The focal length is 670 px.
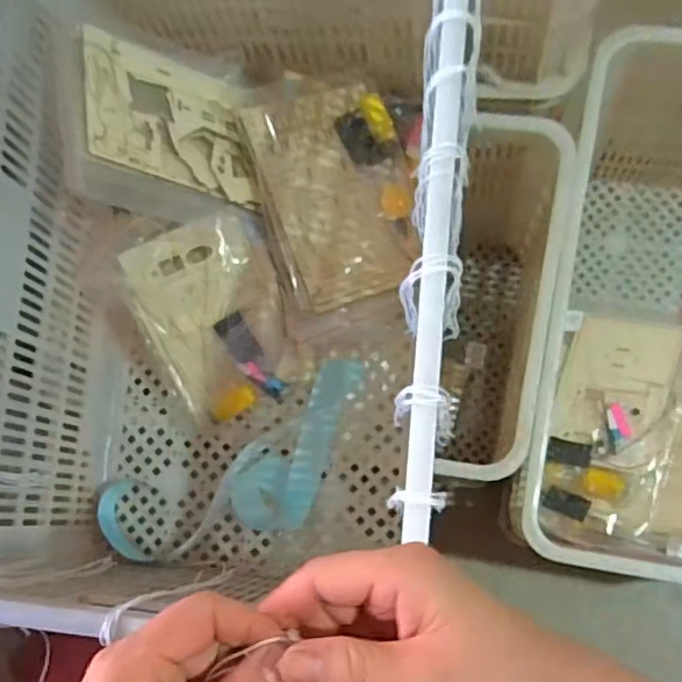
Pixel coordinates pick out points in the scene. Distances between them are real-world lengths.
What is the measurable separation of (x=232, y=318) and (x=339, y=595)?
1.597 feet

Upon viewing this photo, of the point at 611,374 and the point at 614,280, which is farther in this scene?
the point at 614,280

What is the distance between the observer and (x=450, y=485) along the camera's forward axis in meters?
1.02

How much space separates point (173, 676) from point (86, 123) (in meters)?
0.54

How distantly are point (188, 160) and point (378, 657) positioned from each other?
566mm

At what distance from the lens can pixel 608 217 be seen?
1.11m

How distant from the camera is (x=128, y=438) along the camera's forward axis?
2.612 ft

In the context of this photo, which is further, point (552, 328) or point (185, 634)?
point (552, 328)

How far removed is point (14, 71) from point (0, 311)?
21.9cm

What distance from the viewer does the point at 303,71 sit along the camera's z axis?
822 mm

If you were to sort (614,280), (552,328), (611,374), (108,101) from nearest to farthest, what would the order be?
(108,101), (552,328), (611,374), (614,280)

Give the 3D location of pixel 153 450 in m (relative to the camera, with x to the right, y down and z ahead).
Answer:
(-0.224, 0.138, 0.791)

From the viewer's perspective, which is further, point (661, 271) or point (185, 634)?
point (661, 271)

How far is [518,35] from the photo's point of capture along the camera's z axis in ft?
2.58

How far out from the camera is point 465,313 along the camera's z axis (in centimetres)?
109.8

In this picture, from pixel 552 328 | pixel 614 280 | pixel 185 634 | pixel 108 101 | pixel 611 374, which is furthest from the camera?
pixel 614 280

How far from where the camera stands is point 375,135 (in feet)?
2.56

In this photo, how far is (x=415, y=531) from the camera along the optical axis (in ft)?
1.38

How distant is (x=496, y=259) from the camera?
112.9 cm

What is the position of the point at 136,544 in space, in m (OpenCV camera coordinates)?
(-0.240, 0.244, 0.755)

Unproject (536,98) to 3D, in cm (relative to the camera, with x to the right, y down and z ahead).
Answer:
(22.9, -26.9, 86.2)

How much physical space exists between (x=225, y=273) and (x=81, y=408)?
225mm

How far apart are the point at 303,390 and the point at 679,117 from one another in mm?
672
